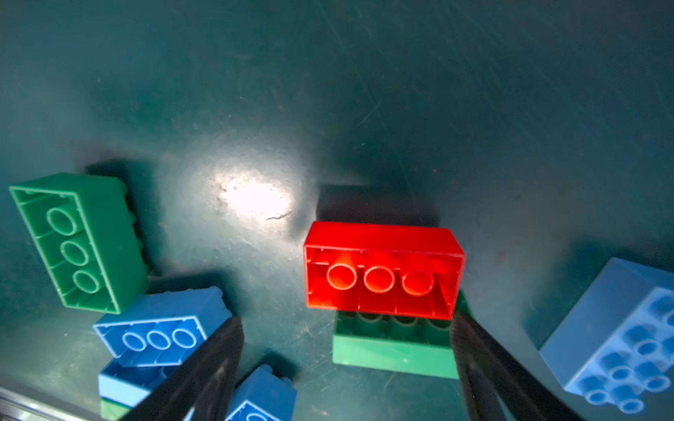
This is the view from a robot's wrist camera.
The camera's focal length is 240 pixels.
- closer to camera (the red studded plastic brick near <382, 269> vs the light blue brick near <263, 399>): The red studded plastic brick.
- object length the red studded plastic brick near <382, 269>: 63 mm.
